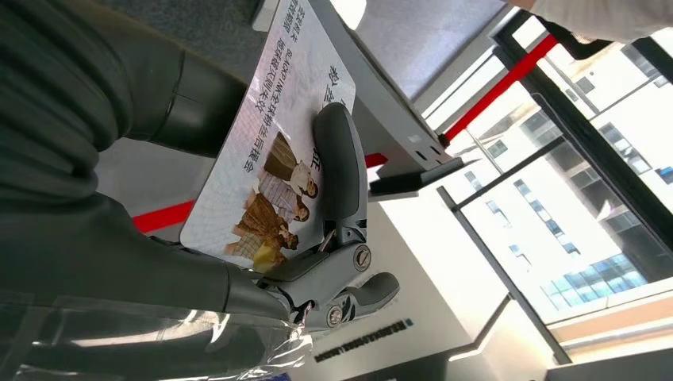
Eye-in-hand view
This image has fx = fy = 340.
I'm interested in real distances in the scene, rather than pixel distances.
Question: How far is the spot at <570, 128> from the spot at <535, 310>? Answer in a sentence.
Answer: The Euclidean distance from the spot at <570, 128> to the spot at <535, 310> measures 6 feet.

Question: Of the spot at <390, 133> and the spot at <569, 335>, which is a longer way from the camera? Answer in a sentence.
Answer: Ranking the spot at <390, 133> and the spot at <569, 335> by depth, the farther comes out as the spot at <569, 335>.

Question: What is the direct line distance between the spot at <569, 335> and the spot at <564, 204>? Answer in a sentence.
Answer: The straight-line distance between the spot at <569, 335> and the spot at <564, 204> is 5 feet.

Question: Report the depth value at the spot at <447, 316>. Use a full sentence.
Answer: The distance between the camera and the spot at <447, 316> comes out to 10 feet.

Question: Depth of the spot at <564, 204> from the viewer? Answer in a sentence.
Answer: Looking through the camera, the spot at <564, 204> is about 11 feet away.

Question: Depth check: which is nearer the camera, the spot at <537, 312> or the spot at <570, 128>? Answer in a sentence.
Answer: Measured from the camera, the closer of the spot at <537, 312> and the spot at <570, 128> is the spot at <570, 128>.

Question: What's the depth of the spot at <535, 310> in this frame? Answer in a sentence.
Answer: Seen from the camera, the spot at <535, 310> lies at a depth of 12 feet.

